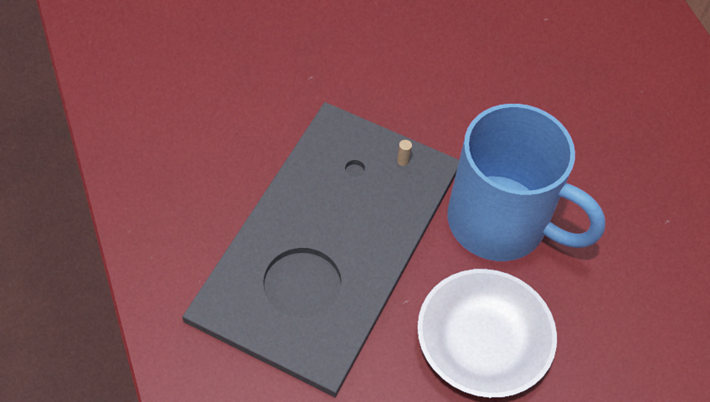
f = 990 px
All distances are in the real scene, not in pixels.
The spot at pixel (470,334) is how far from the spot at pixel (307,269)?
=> approximately 12.3cm
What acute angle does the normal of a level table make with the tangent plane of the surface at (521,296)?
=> approximately 40°
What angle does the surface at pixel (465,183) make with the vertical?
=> approximately 0°
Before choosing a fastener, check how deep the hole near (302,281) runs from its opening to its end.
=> approximately 0.8cm
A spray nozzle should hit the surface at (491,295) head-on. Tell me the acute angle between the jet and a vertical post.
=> approximately 38°
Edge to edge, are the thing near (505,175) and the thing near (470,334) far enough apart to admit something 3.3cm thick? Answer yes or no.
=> no
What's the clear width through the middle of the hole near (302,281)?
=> approximately 5.4cm
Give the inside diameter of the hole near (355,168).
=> approximately 1.5cm
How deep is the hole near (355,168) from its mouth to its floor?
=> approximately 0.6cm
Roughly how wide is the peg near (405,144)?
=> approximately 0.9cm
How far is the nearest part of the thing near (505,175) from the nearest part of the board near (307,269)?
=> approximately 0.5cm
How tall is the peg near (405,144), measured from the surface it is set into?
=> approximately 2.1cm
